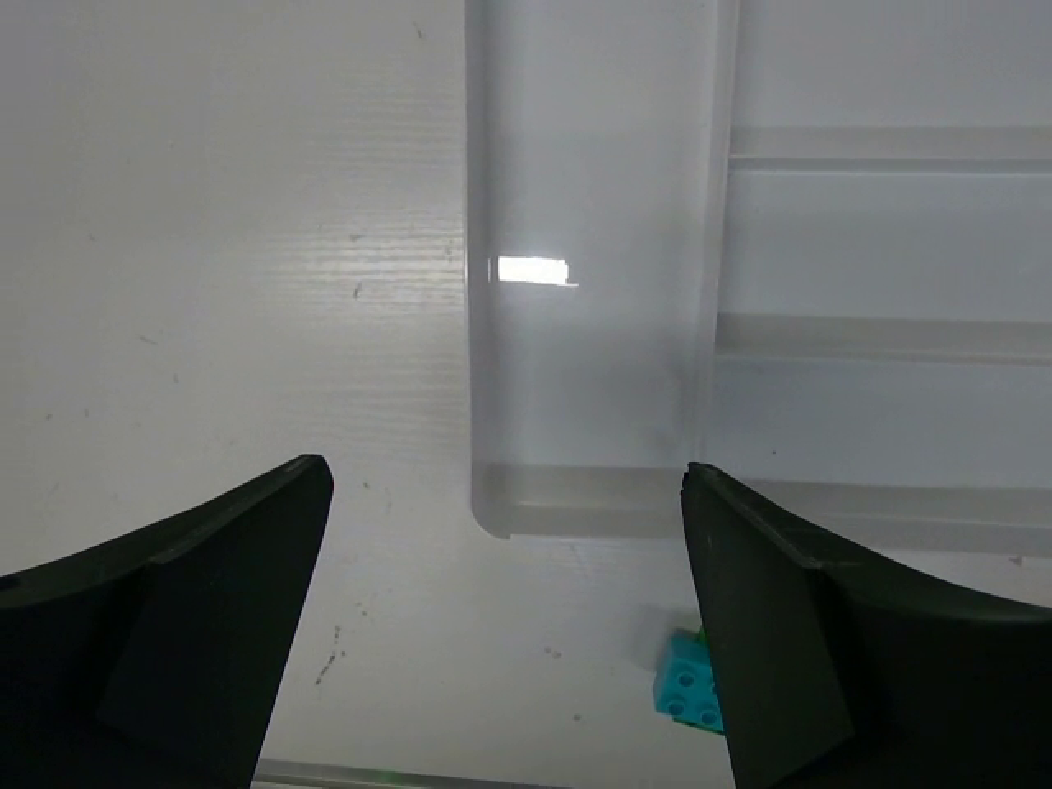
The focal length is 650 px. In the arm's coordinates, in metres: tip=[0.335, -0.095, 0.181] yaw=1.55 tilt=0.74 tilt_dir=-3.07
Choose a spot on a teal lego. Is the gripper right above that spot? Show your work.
Teal lego: at (687, 684)
Going straight down, the gripper lands at: (544, 385)
Offset right in the picture: about 0.072 m
Offset up in the picture: about -0.139 m
Picture right, in the arm's axes = (cos(yaw), sin(yaw)) = (cos(1.55), sin(1.55)) = (0.021, 1.000)
Picture up, in the arm's axes = (-sin(yaw), cos(yaw)) = (-1.000, 0.021)
Move = offset right * picture right + offset up * picture up = 0.072 * (0.021, 1.000) + (-0.139) * (-1.000, 0.021) = (0.141, 0.069) m
New position = tip + move = (0.335, -0.095) + (0.141, 0.069) = (0.476, -0.026) m
Distance to move = sqrt(0.141^2 + 0.069^2) = 0.157 m
Lined up (within 0.02 m)? 0.157 >= 0.02, so no
